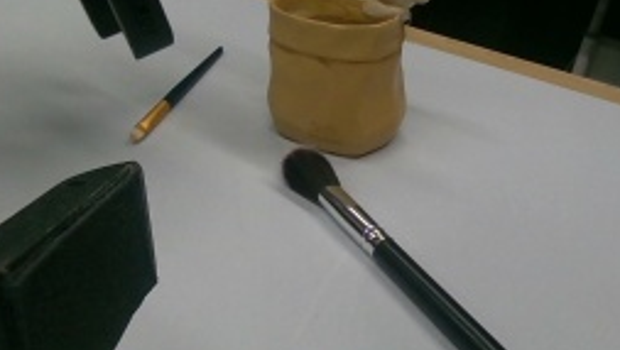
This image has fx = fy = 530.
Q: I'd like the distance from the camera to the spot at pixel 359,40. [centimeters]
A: About 27.4 centimeters
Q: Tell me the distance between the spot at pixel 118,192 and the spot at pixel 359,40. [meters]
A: About 0.216 meters
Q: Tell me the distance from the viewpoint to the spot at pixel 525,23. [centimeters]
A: About 165.6 centimeters
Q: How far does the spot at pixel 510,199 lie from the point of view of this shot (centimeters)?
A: About 28.3 centimeters
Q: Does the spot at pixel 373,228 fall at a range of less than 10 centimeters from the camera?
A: No
